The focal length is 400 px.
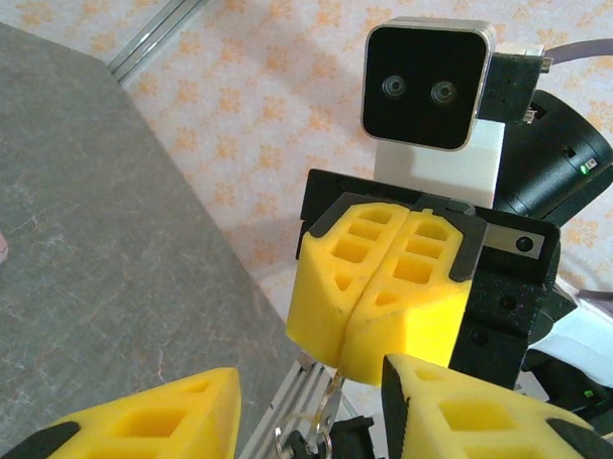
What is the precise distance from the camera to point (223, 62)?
78.3 centimetres

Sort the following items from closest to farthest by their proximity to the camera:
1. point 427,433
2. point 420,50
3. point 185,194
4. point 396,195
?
point 427,433, point 420,50, point 396,195, point 185,194

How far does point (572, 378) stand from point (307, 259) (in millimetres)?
419

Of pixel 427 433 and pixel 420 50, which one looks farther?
pixel 420 50

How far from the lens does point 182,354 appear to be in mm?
501

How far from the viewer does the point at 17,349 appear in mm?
341

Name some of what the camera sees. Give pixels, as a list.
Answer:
- small wire ring (289, 445)
- key (335, 387)

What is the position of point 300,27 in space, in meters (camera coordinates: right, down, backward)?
(-0.011, -0.377, -0.737)

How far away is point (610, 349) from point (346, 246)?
353mm

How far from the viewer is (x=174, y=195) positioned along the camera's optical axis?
2.354 ft

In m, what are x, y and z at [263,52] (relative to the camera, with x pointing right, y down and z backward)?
(-0.084, -0.340, -0.761)

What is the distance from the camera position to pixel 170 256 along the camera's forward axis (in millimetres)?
600

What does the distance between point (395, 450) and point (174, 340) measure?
1.542ft

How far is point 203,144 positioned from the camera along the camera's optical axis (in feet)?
2.68

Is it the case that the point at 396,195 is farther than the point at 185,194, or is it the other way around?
the point at 185,194

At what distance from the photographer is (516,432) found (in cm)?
6.0

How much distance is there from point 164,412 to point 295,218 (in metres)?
0.72

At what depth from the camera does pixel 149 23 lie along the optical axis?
2.552 ft
